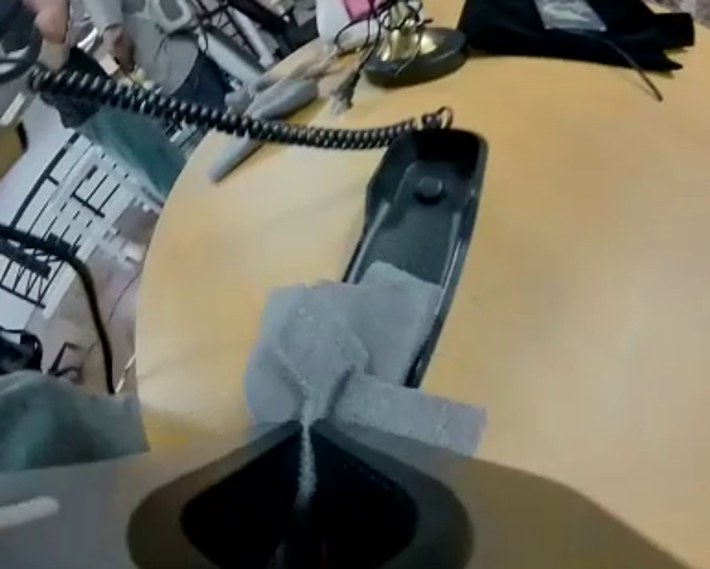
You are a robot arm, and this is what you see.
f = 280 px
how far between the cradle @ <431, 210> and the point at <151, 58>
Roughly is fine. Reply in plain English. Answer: The straight-line distance between the cradle @ <431, 210> and the point at <151, 58> is 136cm.
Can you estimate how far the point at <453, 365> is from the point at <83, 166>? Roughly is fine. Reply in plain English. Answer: In the real scene, the point at <83, 166> and the point at <453, 365> are separated by 253cm, point to point.
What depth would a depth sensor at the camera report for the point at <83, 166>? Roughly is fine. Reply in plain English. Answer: The point at <83, 166> lies at roughly 136cm from the camera.
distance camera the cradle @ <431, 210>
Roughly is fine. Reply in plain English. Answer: In this image, the depth of the cradle @ <431, 210> is roughly 17cm.
